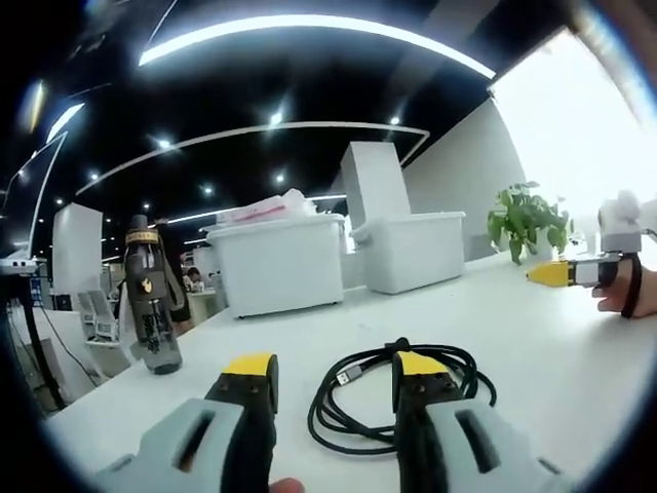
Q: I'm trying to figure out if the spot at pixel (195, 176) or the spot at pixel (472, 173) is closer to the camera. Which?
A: the spot at pixel (472, 173)
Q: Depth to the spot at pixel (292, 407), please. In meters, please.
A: 0.16 metres
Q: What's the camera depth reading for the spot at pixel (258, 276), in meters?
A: 0.60 metres
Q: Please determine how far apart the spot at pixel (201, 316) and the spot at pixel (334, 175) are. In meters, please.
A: 3.68 metres
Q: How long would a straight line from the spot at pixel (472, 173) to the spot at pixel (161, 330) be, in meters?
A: 3.40 metres
